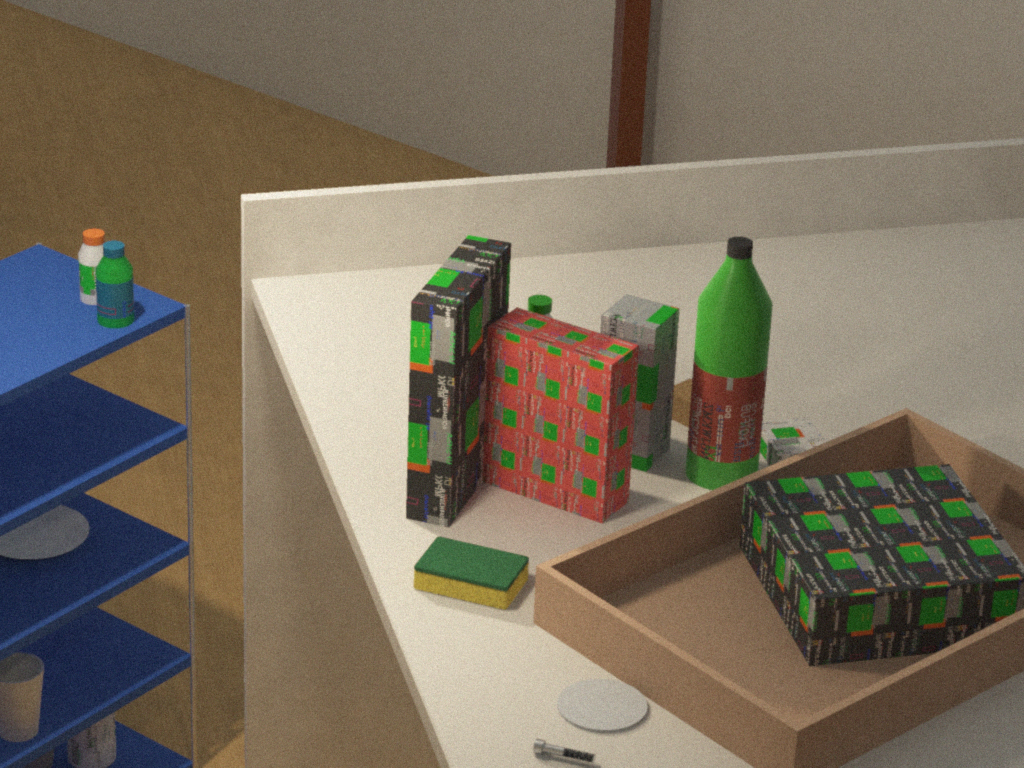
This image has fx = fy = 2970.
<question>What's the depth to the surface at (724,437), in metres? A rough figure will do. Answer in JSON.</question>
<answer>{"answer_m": 3.5}</answer>
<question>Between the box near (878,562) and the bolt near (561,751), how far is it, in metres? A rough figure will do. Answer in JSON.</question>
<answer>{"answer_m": 0.4}</answer>
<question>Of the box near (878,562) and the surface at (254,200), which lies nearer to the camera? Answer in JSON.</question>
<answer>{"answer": "box near (878,562)"}</answer>
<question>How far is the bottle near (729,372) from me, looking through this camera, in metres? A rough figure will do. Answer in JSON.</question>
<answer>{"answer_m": 3.5}</answer>
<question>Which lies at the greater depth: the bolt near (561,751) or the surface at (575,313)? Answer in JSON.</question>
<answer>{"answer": "surface at (575,313)"}</answer>
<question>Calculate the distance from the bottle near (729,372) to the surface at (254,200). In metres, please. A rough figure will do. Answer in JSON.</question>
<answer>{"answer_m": 0.8}</answer>
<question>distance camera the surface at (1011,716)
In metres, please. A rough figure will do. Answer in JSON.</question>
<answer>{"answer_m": 3.2}</answer>
